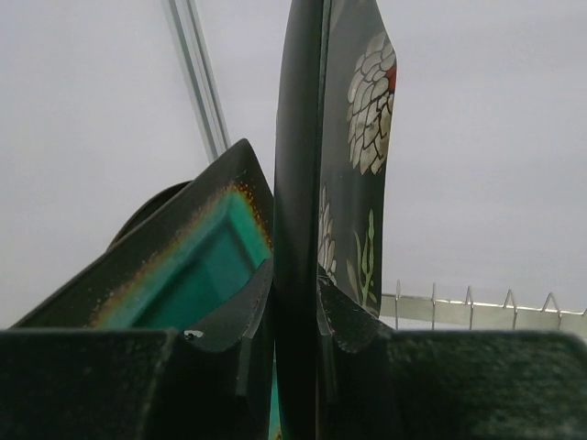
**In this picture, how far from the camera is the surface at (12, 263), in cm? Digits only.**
29.3

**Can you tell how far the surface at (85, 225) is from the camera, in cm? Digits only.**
35.5

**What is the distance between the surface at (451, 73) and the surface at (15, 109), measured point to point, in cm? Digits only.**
43.5

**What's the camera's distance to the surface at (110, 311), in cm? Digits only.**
15.3

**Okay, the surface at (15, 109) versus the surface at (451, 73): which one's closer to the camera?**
surface at (15, 109)

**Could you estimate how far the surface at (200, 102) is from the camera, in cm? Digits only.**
50.3

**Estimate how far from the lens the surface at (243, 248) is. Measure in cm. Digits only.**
25.4

